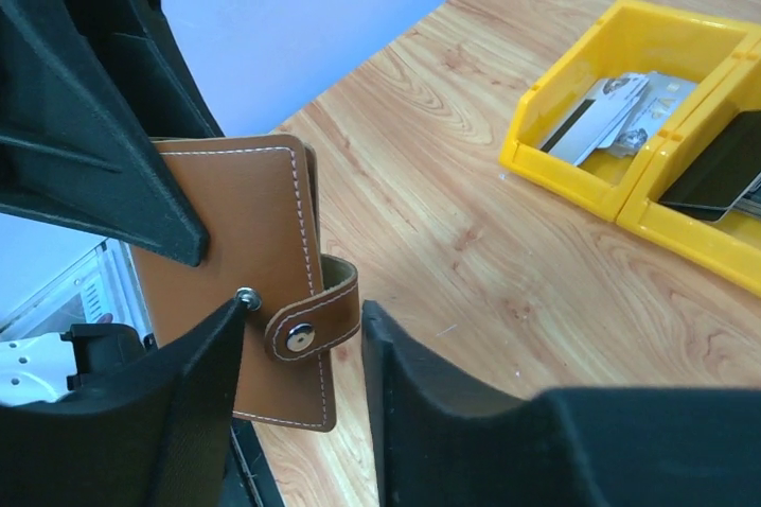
**Question:** Does a push to the right in the image carry the leather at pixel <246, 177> away from or toward the black card at pixel <718, 179>?
**Answer:** Toward

**Question:** After a horizontal flip of the picture, would the leather sit further to the right or left than the black card at pixel <718, 179>?
**Answer:** Right

